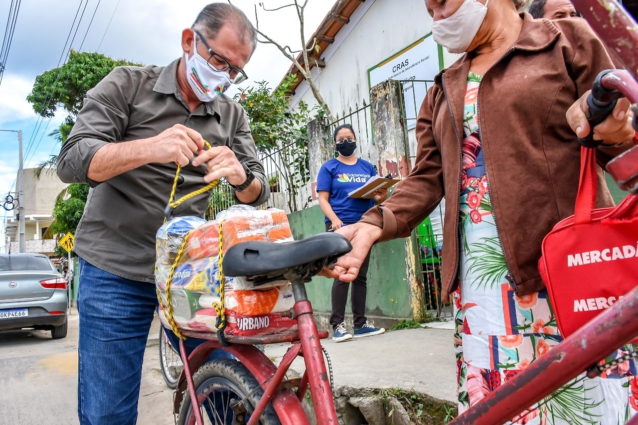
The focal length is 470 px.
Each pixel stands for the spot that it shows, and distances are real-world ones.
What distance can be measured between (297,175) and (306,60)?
2.28 m

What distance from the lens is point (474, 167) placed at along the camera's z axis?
139 centimetres

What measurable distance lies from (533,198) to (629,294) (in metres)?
0.61

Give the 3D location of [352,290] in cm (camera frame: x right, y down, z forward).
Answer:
(31, 72, 435)

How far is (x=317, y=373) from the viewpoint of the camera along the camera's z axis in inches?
47.2

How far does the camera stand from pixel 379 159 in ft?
16.4

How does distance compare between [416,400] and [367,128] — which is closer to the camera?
[416,400]

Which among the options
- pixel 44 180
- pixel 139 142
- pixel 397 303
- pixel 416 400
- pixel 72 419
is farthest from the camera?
pixel 44 180

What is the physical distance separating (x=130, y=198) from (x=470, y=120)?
4.14 ft

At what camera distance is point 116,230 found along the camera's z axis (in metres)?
1.78

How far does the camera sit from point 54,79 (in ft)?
39.7

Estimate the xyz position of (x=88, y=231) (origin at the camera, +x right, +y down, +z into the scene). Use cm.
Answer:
(-88, 7, 180)

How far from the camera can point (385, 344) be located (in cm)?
389

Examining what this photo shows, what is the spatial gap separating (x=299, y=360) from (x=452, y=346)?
1.15 m

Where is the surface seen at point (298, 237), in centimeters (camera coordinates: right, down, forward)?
(-28, 34, 644)

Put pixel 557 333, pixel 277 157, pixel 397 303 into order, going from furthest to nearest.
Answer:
pixel 277 157 → pixel 397 303 → pixel 557 333

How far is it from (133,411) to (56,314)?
716cm

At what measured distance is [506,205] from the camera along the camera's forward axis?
1.27 metres

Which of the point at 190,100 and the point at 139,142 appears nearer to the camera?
the point at 139,142

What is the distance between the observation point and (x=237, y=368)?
4.88ft

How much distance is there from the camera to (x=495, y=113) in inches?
51.4

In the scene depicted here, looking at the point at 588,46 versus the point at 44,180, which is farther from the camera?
the point at 44,180

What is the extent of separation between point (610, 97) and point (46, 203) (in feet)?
137
